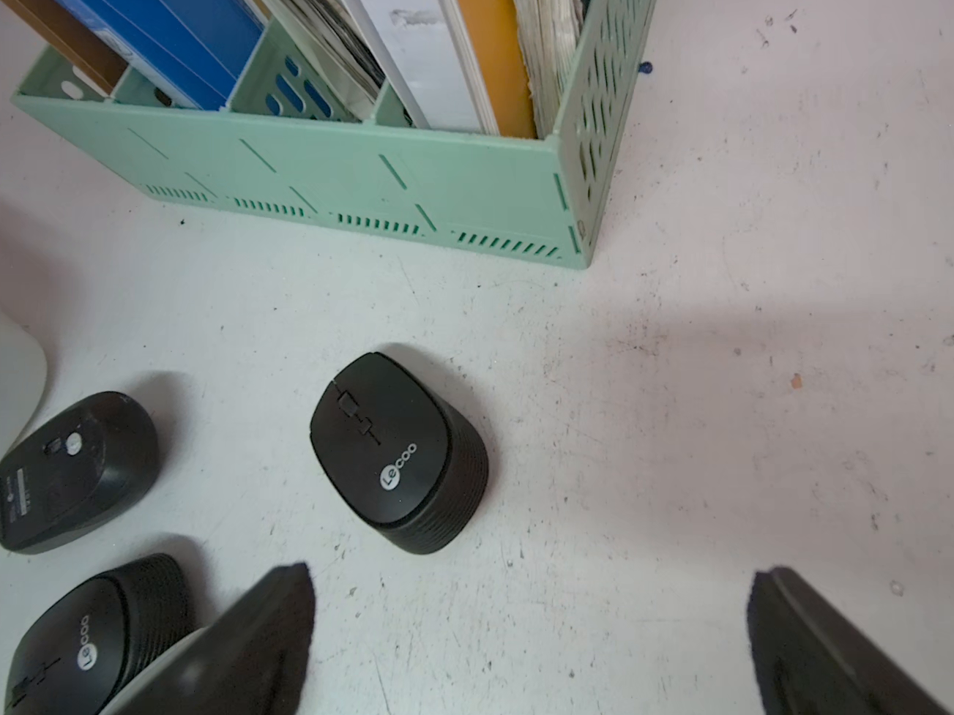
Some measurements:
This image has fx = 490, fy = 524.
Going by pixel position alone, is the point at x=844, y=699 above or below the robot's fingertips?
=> below
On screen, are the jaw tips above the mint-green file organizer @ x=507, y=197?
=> no
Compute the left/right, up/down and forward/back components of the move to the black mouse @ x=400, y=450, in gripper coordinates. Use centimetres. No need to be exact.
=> left: 6 cm, down: 6 cm, forward: 10 cm
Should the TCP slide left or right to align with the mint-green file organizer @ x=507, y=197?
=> left
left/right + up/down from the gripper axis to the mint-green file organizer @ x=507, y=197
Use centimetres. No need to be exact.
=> left: 2 cm, up: 4 cm
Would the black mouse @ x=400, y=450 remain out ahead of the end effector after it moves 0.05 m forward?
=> yes
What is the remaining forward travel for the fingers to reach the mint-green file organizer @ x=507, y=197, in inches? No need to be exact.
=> 6 in
